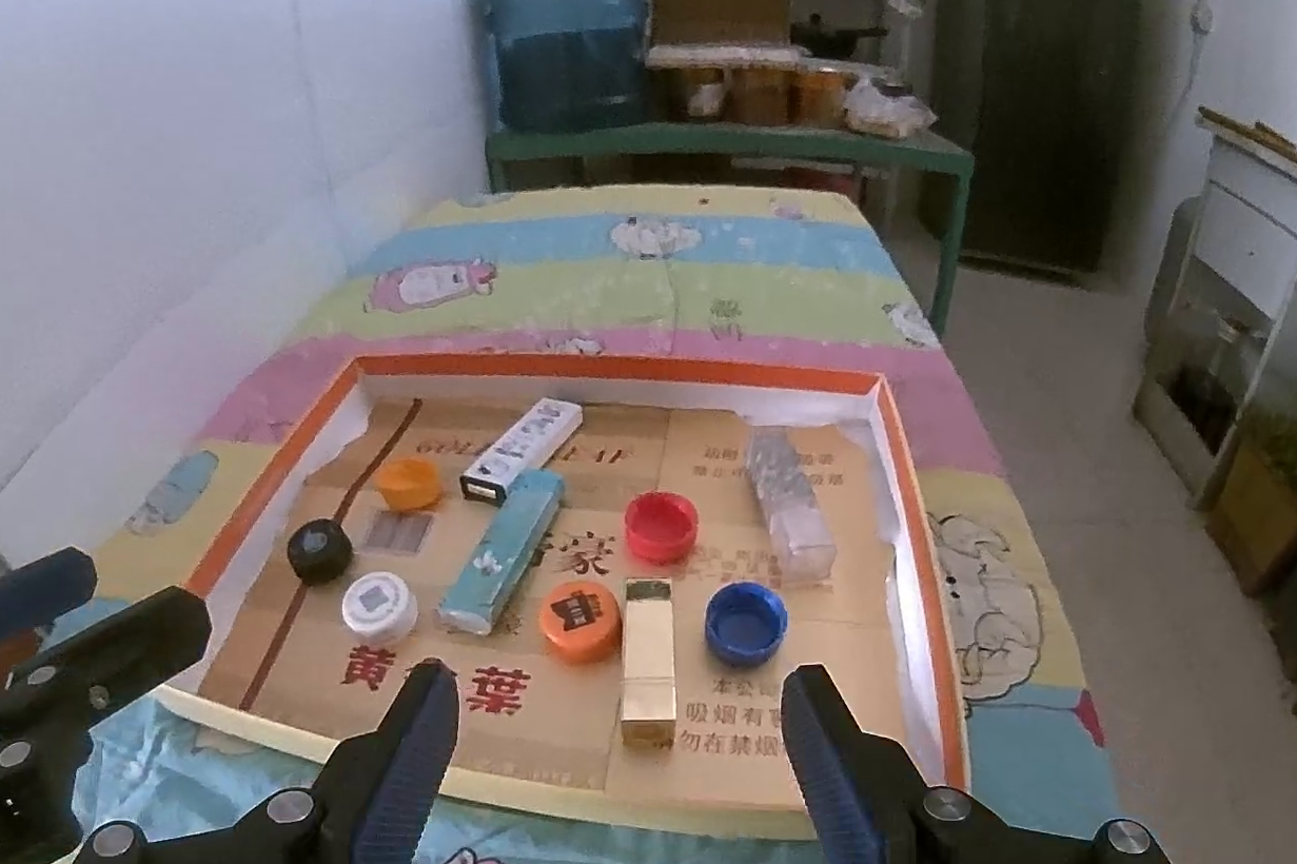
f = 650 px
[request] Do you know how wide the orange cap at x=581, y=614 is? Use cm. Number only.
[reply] 2.9
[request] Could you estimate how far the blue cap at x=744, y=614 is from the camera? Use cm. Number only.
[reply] 24.0
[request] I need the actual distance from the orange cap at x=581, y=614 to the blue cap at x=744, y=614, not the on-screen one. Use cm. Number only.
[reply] 6.1
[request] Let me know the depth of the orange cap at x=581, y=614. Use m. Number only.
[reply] 0.234
